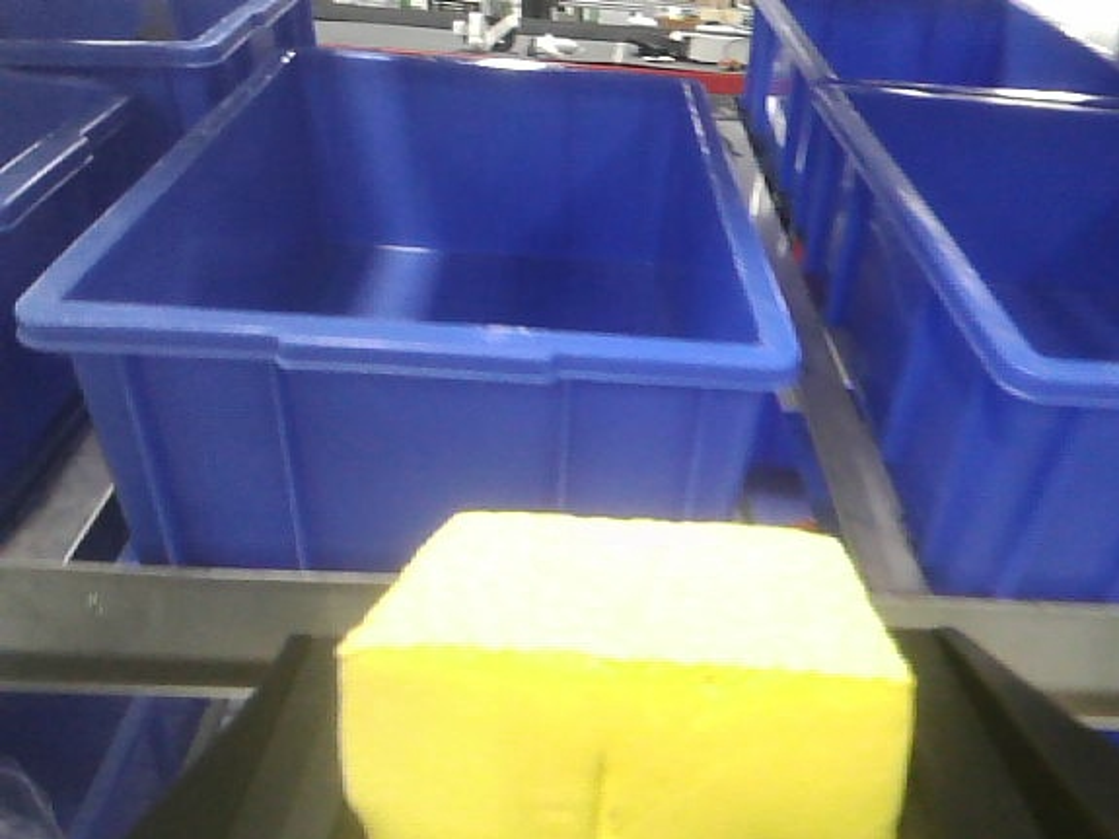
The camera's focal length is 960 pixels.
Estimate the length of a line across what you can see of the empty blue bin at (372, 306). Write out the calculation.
Physical span ≈ 36.2 cm
Endpoints: (66, 354), (758, 246)
Apparent span = sqrt((758 - 66)^2 + (354 - 246)^2) = 700 px
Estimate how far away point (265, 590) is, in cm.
52.4
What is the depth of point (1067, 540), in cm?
52.7
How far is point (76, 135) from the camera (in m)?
0.63
